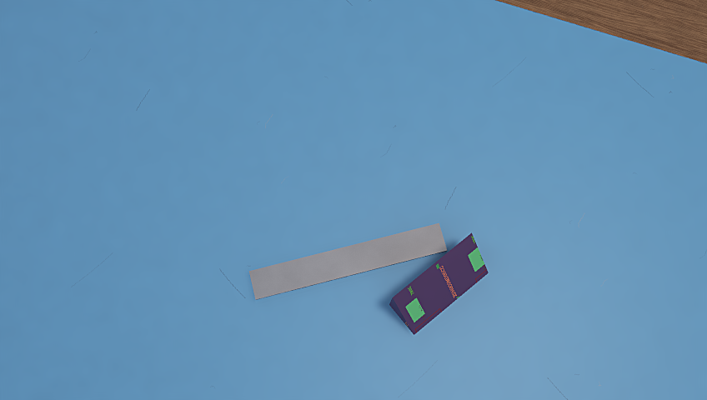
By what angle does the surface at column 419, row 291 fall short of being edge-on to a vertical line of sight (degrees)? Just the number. 36
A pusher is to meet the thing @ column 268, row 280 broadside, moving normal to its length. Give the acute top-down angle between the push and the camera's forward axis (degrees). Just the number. 15
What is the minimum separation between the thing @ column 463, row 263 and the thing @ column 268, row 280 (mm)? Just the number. 5
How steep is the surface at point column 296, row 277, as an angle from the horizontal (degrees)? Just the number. 0
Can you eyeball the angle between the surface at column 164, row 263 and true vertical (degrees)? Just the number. 90
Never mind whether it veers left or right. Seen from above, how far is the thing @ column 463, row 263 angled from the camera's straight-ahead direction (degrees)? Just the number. 47
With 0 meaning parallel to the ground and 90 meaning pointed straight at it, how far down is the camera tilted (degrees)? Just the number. 75
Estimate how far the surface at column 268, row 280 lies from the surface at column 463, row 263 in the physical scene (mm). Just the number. 209
